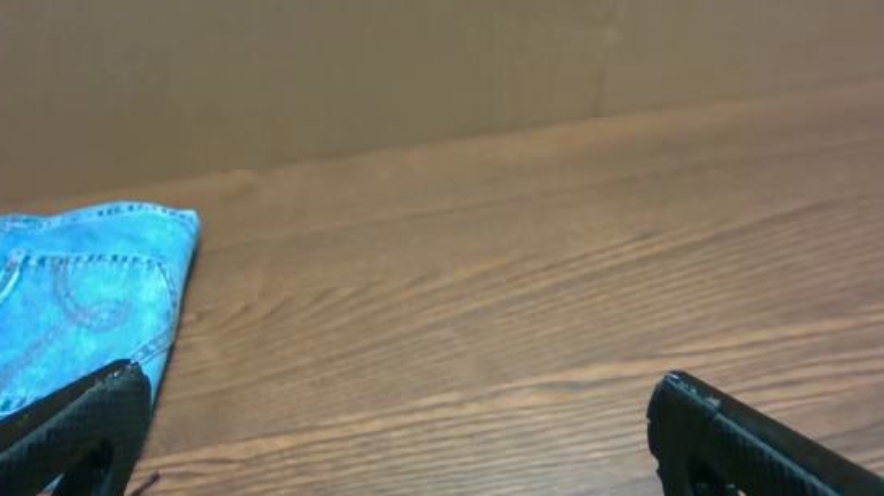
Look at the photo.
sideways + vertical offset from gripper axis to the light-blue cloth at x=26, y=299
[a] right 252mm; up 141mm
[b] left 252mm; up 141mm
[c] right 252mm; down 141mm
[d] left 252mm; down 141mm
d
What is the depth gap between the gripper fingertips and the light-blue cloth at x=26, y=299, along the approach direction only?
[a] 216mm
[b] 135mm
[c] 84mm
a
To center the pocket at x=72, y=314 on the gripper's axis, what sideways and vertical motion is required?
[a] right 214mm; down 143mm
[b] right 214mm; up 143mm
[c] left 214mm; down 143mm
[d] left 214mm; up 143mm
c
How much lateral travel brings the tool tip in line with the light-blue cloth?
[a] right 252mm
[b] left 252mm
b
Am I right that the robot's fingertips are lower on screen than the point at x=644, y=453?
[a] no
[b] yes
a
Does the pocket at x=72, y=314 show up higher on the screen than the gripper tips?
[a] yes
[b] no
a
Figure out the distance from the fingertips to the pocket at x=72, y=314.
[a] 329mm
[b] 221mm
a
